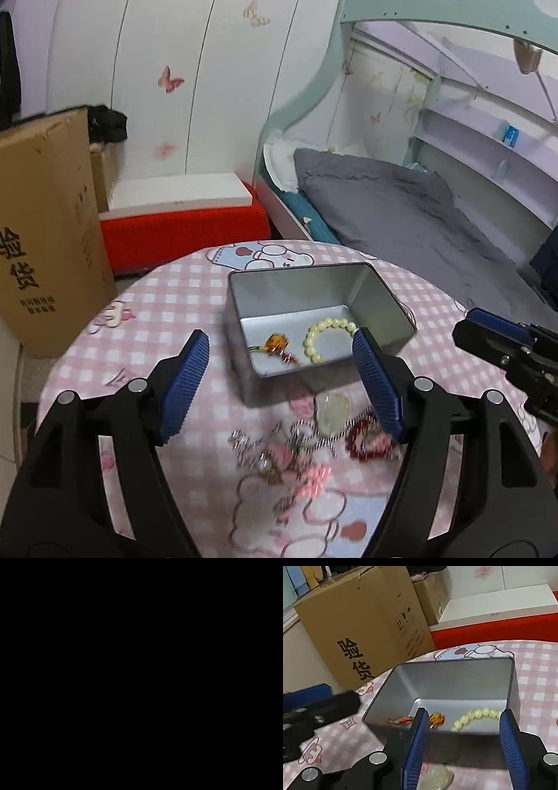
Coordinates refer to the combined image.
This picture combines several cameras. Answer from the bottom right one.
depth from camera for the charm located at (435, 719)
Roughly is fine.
28 cm.
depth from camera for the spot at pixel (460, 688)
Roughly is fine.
28 cm.
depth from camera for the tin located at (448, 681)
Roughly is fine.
28 cm.
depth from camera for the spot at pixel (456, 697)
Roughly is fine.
29 cm.
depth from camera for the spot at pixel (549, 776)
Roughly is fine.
7 cm.
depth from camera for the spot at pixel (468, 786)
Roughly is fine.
21 cm.
